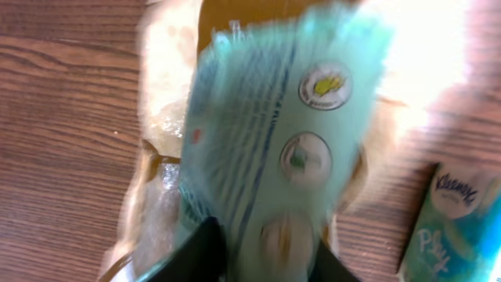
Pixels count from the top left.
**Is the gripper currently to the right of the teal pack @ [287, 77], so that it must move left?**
No

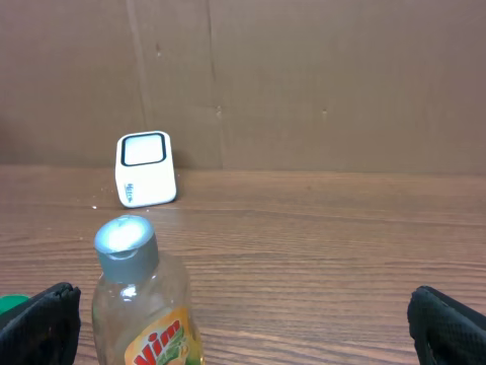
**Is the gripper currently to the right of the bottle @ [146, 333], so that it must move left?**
Yes

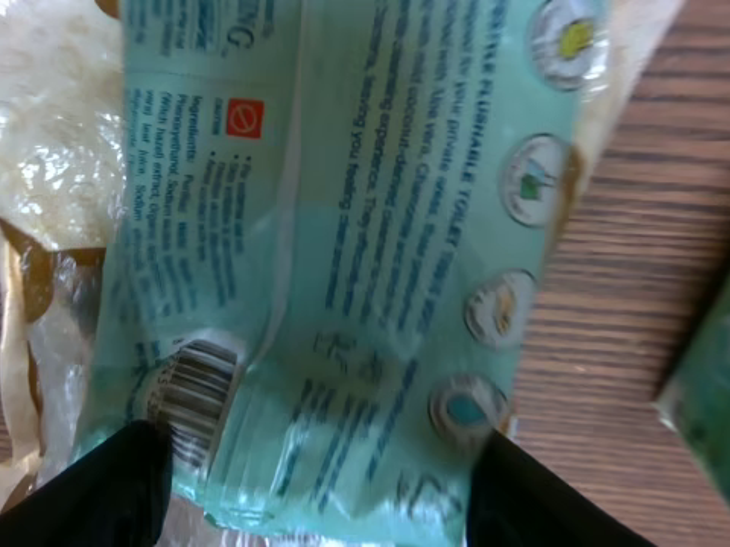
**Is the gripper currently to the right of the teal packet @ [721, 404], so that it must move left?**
No

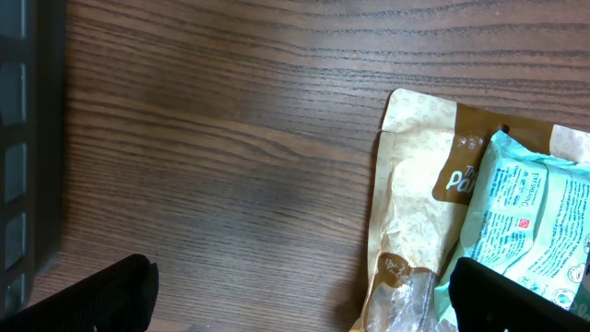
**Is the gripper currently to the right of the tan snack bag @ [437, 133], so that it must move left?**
No

